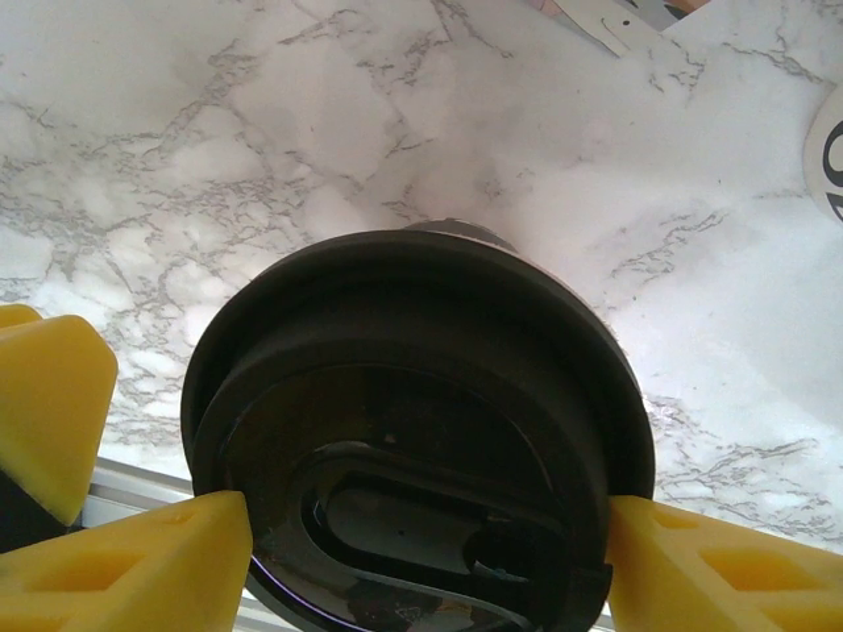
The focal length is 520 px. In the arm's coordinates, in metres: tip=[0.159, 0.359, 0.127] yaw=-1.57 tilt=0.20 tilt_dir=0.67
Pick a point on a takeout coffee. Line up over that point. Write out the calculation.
Takeout coffee: at (422, 395)
Spot straight below the gripper: (423, 517)
Error right in the picture ≈ 0.000 m
Error up in the picture ≈ 0.026 m
Picture right, in the arm's axes = (cos(yaw), sin(yaw)) = (cos(-1.57), sin(-1.57)) = (0.001, -1.000)
Picture up, in the arm's axes = (-sin(yaw), cos(yaw)) = (1.000, 0.001)
Move = error right × picture right + error up × picture up = 0.000 × (0.001, -1.000) + 0.026 × (1.000, 0.001) = (0.026, 0.000) m
Target = tip + move = (0.159, 0.359) + (0.026, 0.000) = (0.185, 0.359) m
Length of the move = √(0.026² + 0.000²) = 0.026 m
Lined up to begin with (within 0.02 m)? 0.026 ≥ 0.02, so no
